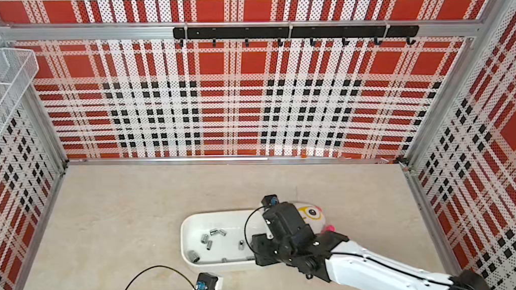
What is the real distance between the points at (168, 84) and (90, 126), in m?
0.310
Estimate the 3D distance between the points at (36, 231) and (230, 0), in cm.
85.2
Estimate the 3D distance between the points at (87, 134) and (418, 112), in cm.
105.0
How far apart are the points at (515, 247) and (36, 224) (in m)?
1.273
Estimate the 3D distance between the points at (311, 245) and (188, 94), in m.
0.647
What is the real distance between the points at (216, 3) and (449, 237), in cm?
92.0
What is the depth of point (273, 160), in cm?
131.6
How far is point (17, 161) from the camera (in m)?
1.036
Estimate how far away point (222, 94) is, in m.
1.105
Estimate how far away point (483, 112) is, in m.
0.941
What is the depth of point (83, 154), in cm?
127.2
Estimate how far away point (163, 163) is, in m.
1.299
